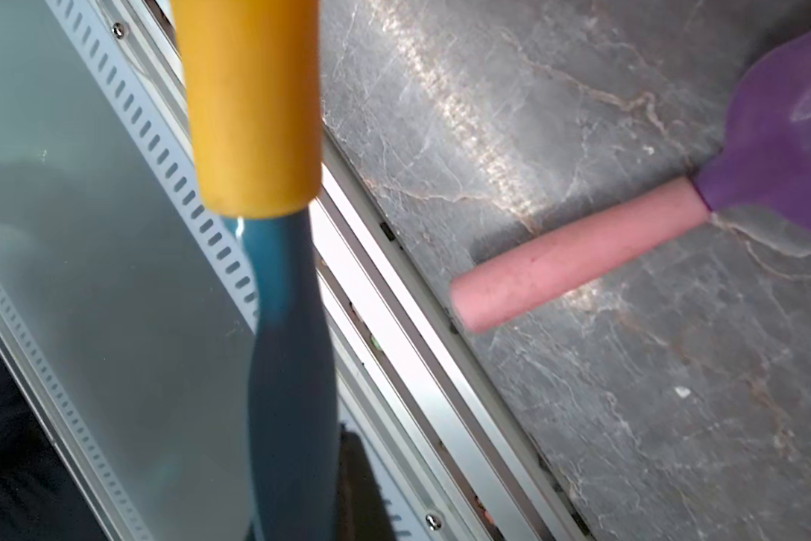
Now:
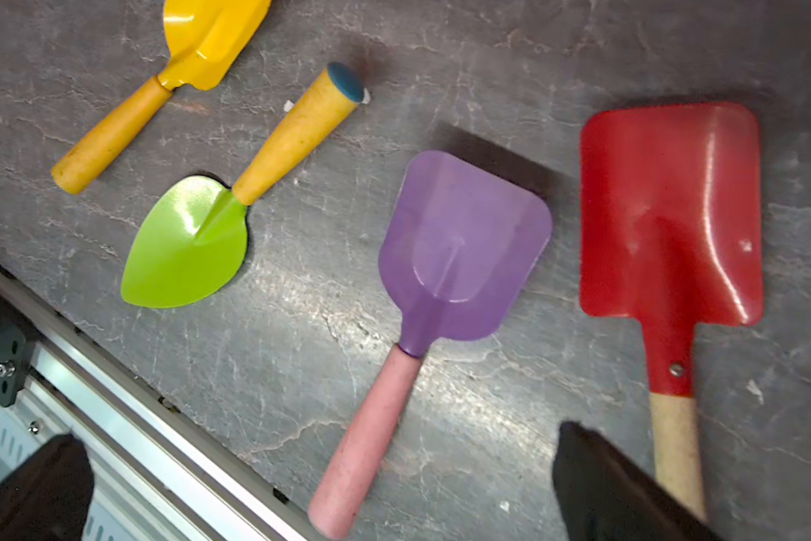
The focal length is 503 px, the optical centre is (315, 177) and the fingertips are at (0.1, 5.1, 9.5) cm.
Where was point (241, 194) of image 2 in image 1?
out of view
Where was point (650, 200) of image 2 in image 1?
out of view
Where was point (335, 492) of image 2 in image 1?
[502, 293]
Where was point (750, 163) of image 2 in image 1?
out of view
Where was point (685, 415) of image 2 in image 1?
out of view
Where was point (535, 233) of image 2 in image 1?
out of view
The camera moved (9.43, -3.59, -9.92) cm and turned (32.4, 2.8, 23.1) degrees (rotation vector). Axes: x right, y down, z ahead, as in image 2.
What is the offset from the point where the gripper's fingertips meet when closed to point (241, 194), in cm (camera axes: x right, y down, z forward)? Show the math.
Same point in image 1: out of view, so can't triangulate
Estimated depth: about 30.8 cm
Right of the camera = (x - centre x) * depth / focal length = (241 - 315) * 30.8 / 503 = -4.5 cm
Down from the camera = (y - centre y) * depth / focal length = (194 - 177) * 30.8 / 503 = 1.0 cm
From the fingertips = (right, down, depth) - fingertips = (-4.5, 1.0, 30.8) - (0.1, 5.1, 9.5) = (-4.6, -4.1, 21.3) cm
Between the fingers? no
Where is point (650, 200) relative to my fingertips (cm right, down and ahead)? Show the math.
Same point in image 1: out of view, so can't triangulate
Estimated depth: about 22.6 cm
Right of the camera = (x - centre x) * depth / focal length = (650 - 315) * 22.6 / 503 = 15.1 cm
Down from the camera = (y - centre y) * depth / focal length = (200 - 177) * 22.6 / 503 = 1.0 cm
From the fingertips = (right, down, depth) - fingertips = (15.1, 1.0, 22.6) - (0.1, 5.1, 9.5) = (15.0, -4.1, 13.1) cm
Between the fingers? no
